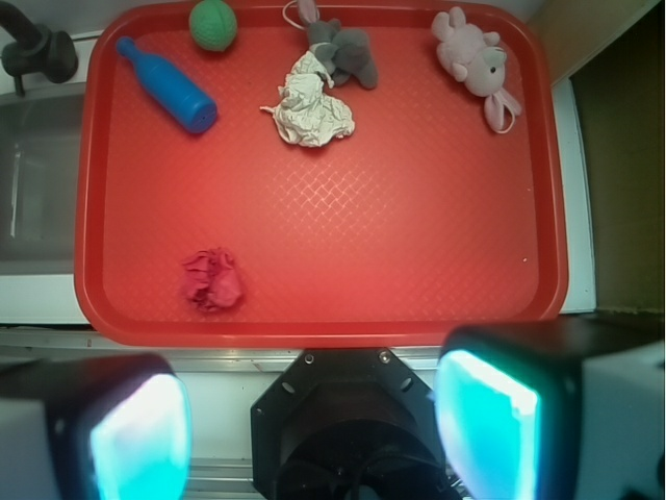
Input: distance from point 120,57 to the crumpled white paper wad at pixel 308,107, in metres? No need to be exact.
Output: Somewhere around 0.18 m.
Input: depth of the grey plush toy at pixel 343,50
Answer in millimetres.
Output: The depth is 274 mm.
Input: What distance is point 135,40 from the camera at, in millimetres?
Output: Estimated at 297 mm.
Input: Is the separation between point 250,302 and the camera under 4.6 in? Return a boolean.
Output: false
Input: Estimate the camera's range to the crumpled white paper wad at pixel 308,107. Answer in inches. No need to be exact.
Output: About 11 in.
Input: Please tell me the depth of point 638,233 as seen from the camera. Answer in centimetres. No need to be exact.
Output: It's 26 cm away.
